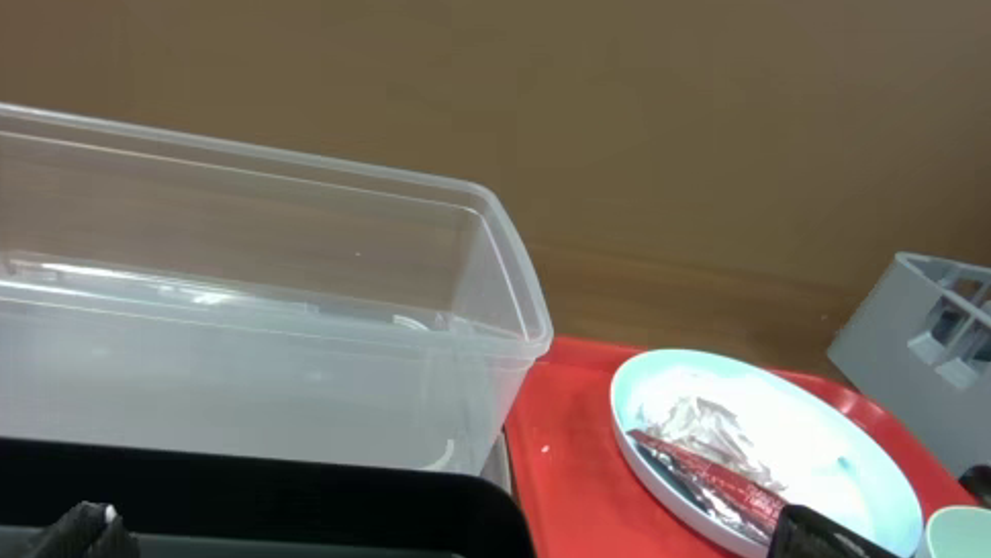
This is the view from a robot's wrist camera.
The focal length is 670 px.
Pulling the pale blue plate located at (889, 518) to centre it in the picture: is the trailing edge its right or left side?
right
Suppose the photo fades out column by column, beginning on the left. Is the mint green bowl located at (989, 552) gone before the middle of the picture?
no
